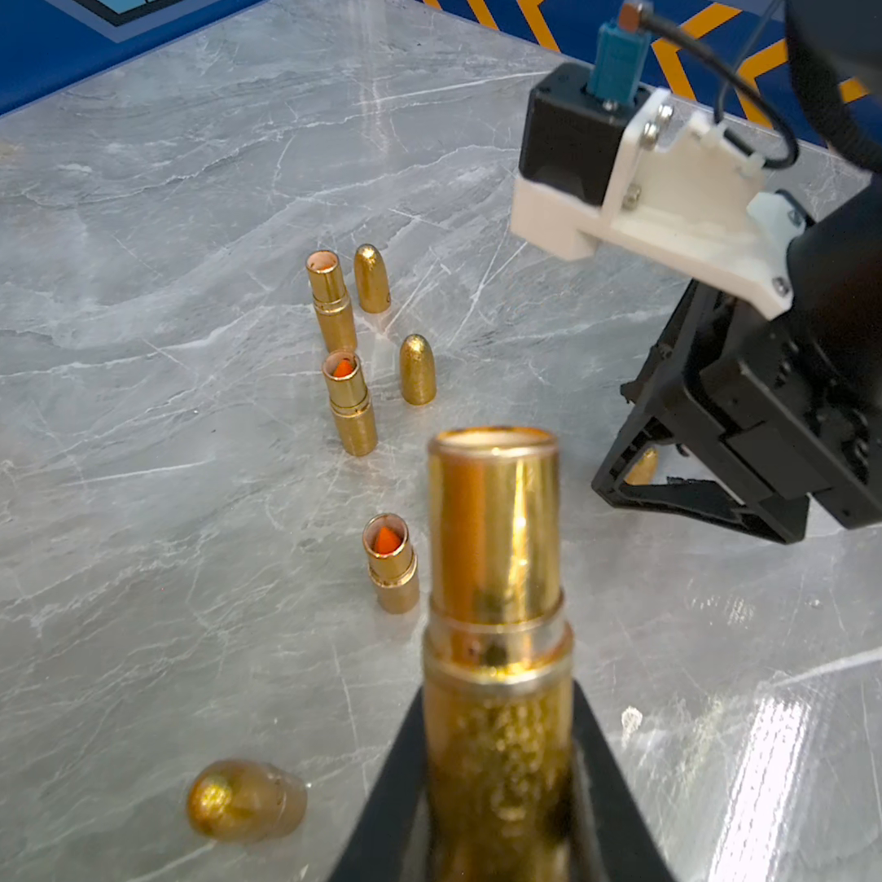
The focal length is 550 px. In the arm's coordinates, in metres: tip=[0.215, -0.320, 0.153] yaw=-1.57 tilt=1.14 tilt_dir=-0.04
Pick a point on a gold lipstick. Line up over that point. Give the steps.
Gold lipstick: pixel (493, 526)
Going straight down, the gripper lands at: (502, 706)
Gap right in the image ~ -0.004 m
Gap up in the image ~ 0.008 m
Image right, in the arm's axes = (cos(yaw), sin(yaw)) = (cos(-1.57), sin(-1.57)) = (0.001, -1.000)
Image up, in the arm's axes = (-sin(yaw), cos(yaw)) = (1.000, 0.001)
Move = gap right * image right + gap up * image up = -0.004 * (0.001, -1.000) + 0.008 * (1.000, 0.001) = (0.008, 0.004) m
New position = tip + move = (0.215, -0.320) + (0.008, 0.004) = (0.223, -0.316) m
Distance to move = sqrt(0.008**2 + 0.004**2) = 0.009 m
Lined up before the move (within 0.02 m)? 0.009 < 0.02, so yes
